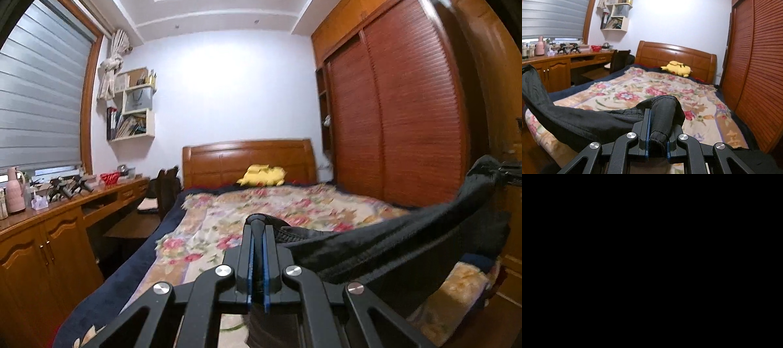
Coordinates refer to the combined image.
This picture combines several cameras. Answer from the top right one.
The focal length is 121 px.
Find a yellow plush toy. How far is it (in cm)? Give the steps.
Location: (677, 68)
Edges: (666, 65), (690, 73)
Size in the image = sqrt((690 - 666)^2 + (73 - 65)^2) = 25 px
Physical size ≈ 40.7 cm
Depth = focal length * physical size / size in the image = 121 * 40.7 / 25 = 197.0 cm
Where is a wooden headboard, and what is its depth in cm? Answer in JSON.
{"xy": [675, 56], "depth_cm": 208.2}
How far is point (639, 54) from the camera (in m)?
2.23
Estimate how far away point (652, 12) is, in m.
2.11
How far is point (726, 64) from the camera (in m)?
1.57
